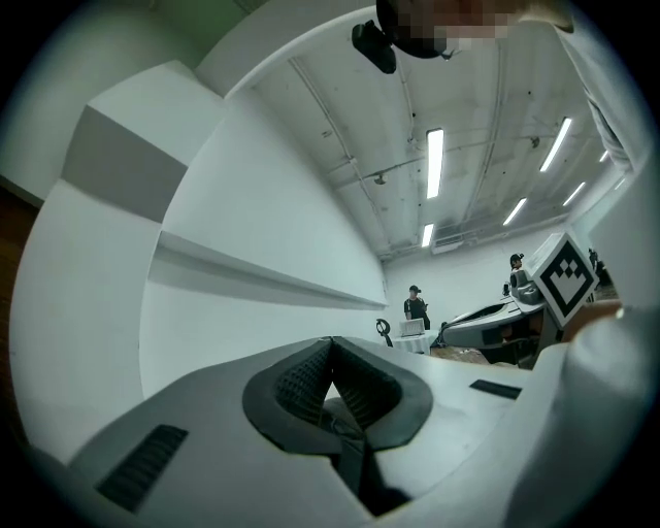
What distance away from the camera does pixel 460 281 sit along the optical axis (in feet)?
13.658

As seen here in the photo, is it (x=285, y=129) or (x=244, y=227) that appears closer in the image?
(x=244, y=227)

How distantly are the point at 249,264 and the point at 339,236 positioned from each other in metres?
1.434

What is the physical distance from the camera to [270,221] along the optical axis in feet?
2.960

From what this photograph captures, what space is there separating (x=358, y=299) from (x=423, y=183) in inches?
97.76

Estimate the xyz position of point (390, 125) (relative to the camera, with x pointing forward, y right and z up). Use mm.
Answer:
(1536, 756, 1793)

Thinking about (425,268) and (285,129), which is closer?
(285,129)

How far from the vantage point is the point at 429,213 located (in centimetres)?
343.1

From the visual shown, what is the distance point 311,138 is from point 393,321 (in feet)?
17.112

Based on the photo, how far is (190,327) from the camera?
488 mm

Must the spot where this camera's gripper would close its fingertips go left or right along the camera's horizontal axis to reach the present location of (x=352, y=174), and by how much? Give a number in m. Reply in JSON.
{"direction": "right", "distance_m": 0.292}

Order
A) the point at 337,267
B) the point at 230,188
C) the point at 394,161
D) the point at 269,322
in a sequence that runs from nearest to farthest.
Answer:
the point at 230,188 → the point at 269,322 → the point at 337,267 → the point at 394,161

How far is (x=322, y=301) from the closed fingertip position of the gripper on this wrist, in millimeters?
1451

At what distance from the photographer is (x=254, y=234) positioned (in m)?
0.761

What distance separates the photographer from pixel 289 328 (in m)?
1.020

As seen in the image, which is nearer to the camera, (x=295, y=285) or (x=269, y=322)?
(x=269, y=322)

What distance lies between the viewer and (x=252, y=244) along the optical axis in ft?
2.411

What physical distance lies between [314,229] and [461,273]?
17.077 ft

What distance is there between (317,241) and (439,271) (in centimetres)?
481.0

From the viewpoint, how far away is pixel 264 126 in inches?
39.54

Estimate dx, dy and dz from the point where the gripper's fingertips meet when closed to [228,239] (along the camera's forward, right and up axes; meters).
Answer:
(0.507, -0.465, 0.165)

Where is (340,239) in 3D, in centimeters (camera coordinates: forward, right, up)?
(202.8, 12.5, 32.9)

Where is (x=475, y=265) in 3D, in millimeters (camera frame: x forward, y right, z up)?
(4009, 4697, -25)

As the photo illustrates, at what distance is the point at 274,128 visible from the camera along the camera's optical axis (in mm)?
1147

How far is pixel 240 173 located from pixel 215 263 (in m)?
0.521

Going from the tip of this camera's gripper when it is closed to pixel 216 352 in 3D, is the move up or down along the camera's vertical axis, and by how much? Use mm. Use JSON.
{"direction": "down", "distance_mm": 339}

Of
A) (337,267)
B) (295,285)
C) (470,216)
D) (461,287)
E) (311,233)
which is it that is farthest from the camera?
(461,287)
